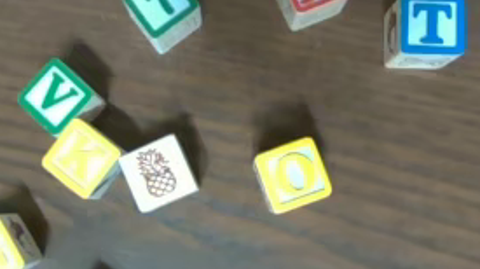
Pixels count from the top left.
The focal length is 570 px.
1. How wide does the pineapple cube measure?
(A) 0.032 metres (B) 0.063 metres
A
